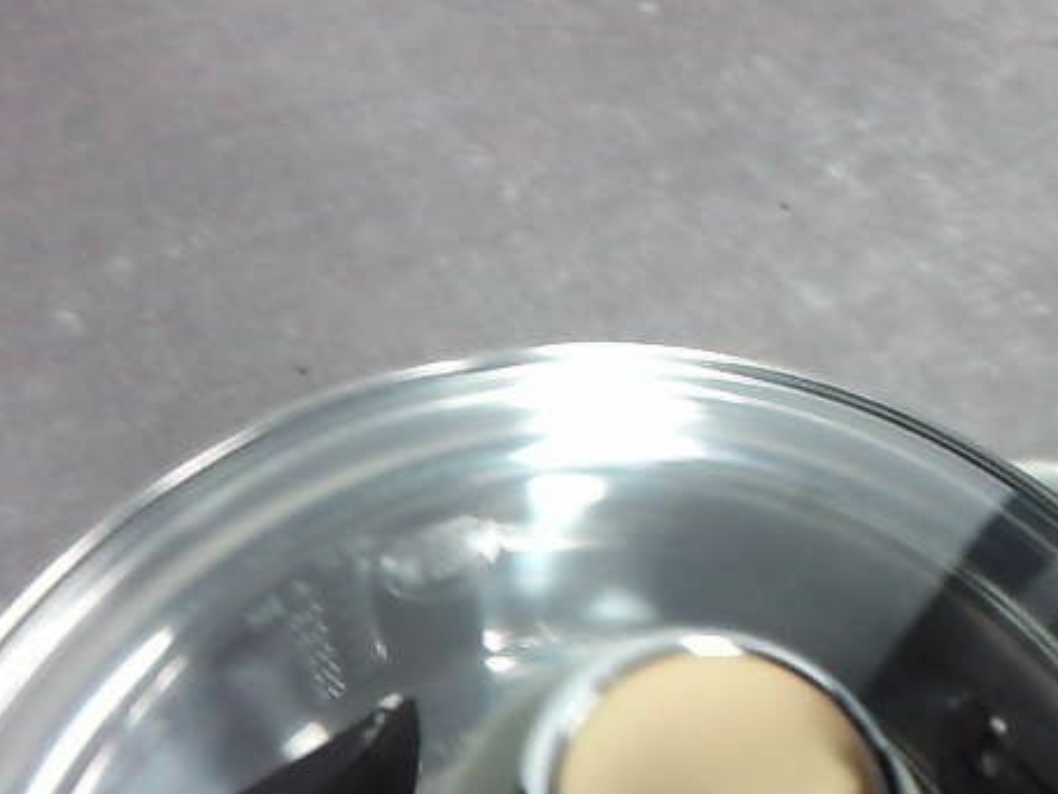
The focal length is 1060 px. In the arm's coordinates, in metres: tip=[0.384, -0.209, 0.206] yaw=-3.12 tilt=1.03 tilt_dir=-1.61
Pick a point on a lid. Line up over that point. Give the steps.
Lid: at (443, 536)
Where the gripper would land: (680, 729)
Error right in the picture ≈ -0.044 m
Error up in the picture ≈ 0.077 m
Picture right, in the arm's axes = (cos(yaw), sin(yaw)) = (cos(-3.12), sin(-3.12)) = (-1.000, -0.022)
Picture up, in the arm's axes = (-sin(yaw), cos(yaw)) = (0.022, -1.000)
Move = error right × picture right + error up × picture up = -0.044 × (-1.000, -0.022) + 0.077 × (0.022, -1.000) = (0.046, -0.076) m
New position = tip + move = (0.384, -0.209) + (0.046, -0.076) = (0.430, -0.285) m
Distance to move = √(0.046² + (-0.076)²) = 0.089 m
Already lined up (within 0.02 m)? 0.089 ≥ 0.02, so no
